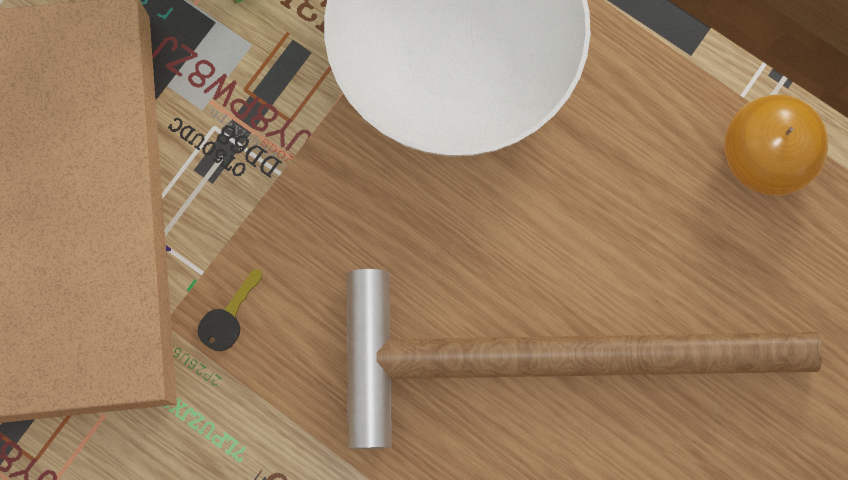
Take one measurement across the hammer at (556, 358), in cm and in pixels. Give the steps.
True size ≈ 29.3 cm
Edge pixels: (347, 358), (821, 358)
Apparent size = 821 - 347 = 474 px
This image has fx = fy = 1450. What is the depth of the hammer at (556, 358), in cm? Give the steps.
Distance = focal length · true size / apparent size = 1450 · 29.3 / 474 = 89.6 cm
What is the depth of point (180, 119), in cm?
94.6
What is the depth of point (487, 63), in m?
0.948
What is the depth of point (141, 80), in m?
0.906
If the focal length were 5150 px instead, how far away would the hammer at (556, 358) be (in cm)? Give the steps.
Distance = focal length · true size / apparent size = 5150 · 29.3 / 474 = 318.3 cm
